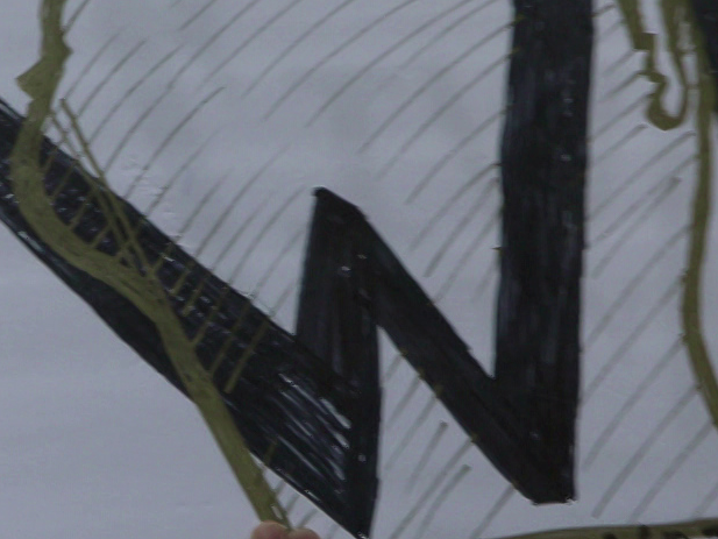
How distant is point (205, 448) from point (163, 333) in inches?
6.5

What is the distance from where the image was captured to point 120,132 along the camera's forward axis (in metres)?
2.20

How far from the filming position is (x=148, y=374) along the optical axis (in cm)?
202

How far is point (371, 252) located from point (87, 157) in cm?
40

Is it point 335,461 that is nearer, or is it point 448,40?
point 335,461

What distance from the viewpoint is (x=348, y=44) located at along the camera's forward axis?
2385mm

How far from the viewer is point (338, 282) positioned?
2169mm

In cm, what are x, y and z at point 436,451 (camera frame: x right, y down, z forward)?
(10, 23, 209)

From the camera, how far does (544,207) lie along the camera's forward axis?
232 centimetres

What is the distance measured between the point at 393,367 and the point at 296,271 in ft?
0.59

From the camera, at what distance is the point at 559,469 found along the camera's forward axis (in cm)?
211

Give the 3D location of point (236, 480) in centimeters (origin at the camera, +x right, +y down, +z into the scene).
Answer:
(-15, 26, 198)

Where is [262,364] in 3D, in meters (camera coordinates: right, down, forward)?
(-0.12, 0.12, 2.08)

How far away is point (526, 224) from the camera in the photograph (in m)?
2.30

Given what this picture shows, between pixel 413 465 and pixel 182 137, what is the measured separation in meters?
0.54

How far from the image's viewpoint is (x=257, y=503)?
1.97 metres

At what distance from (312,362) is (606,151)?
591 mm

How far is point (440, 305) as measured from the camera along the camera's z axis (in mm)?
2203

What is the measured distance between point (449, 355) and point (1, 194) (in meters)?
0.62
